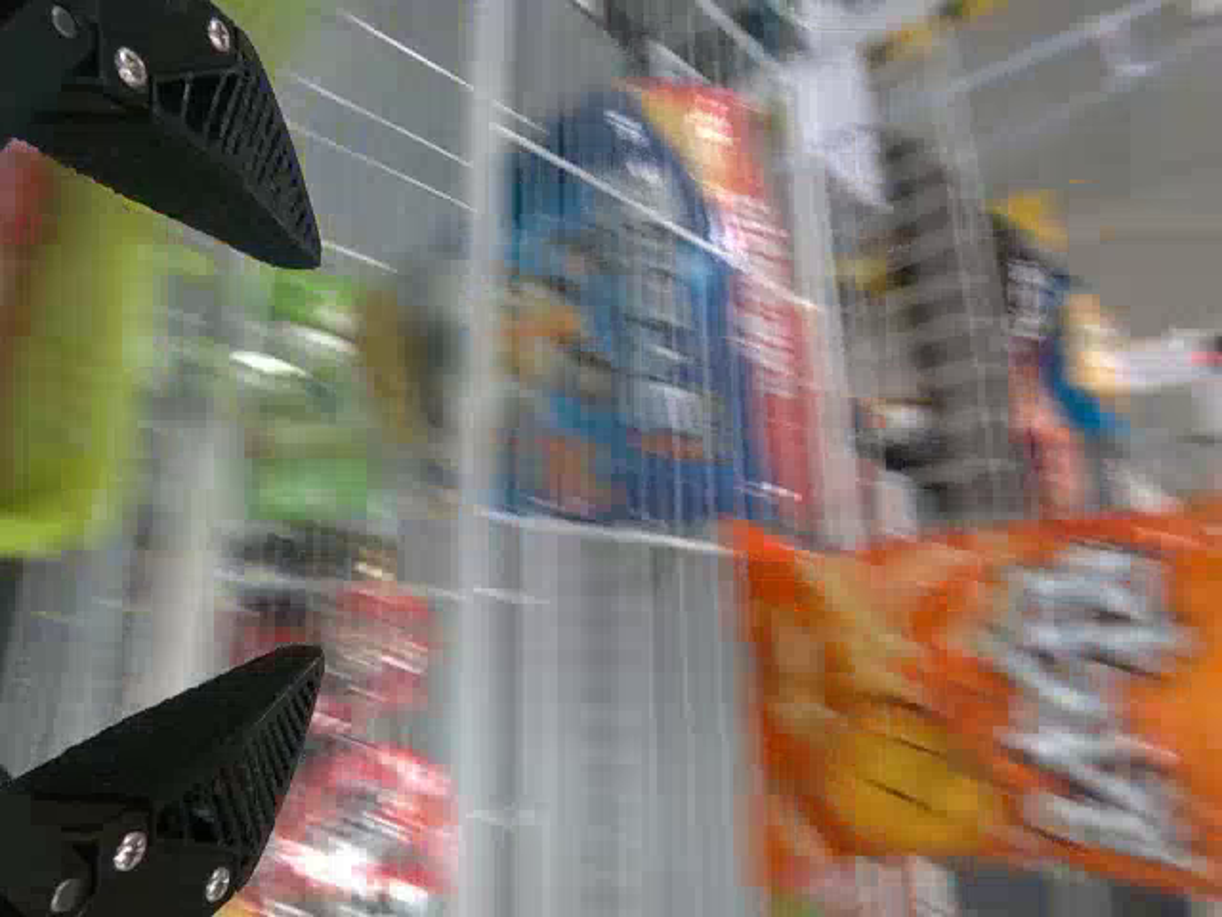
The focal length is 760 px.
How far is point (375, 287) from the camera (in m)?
0.53
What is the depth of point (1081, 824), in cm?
27.4
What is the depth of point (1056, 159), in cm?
154.3
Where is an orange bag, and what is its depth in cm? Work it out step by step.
Position in the image: (999, 692)
Edge pixels: (976, 533), (992, 856)
Size in the image = √((992 − 976)² + (856 − 533)²) = 323 px
Physical size ≈ 12.5 cm
Distance from the camera = focal length × physical size / size in the image = 760 × 12.5 / 323 = 29.4 cm
